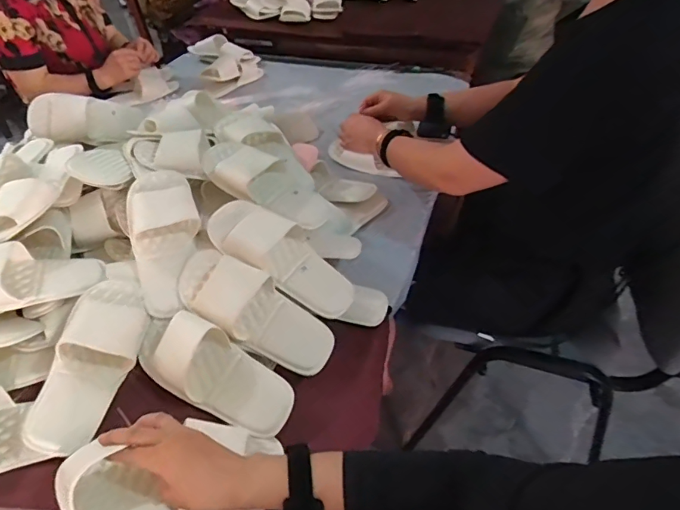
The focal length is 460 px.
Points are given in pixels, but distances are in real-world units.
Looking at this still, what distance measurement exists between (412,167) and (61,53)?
0.982 m

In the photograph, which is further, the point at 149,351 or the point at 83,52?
the point at 83,52

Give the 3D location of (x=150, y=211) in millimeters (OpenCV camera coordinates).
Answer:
(-285, -65, 656)

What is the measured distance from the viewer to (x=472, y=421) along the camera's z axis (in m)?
1.222

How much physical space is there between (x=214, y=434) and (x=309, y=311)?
0.203 meters

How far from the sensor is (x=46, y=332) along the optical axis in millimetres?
604

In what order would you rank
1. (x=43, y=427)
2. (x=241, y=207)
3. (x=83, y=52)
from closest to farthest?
(x=43, y=427) < (x=241, y=207) < (x=83, y=52)

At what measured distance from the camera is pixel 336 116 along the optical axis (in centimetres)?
114.0

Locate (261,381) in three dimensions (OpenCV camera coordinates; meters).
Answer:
(-0.101, 0.160, 0.570)

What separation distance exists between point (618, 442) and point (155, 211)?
123.4 centimetres

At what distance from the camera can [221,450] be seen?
44.1cm

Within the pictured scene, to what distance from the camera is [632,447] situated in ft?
3.997

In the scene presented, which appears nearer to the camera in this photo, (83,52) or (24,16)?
(24,16)

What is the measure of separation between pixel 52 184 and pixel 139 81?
617 mm

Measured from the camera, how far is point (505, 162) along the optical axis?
1168 millimetres

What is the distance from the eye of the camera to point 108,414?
1.731 ft

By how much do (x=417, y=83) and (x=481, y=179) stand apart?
592 millimetres

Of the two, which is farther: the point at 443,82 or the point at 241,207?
the point at 443,82

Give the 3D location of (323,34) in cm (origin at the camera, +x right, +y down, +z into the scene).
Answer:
(-5.4, -63.8, 132.5)

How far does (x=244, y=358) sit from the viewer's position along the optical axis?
585 mm

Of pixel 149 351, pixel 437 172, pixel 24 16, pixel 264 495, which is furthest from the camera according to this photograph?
pixel 24 16

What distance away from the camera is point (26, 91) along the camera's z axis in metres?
1.111

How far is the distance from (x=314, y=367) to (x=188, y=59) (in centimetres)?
110.7
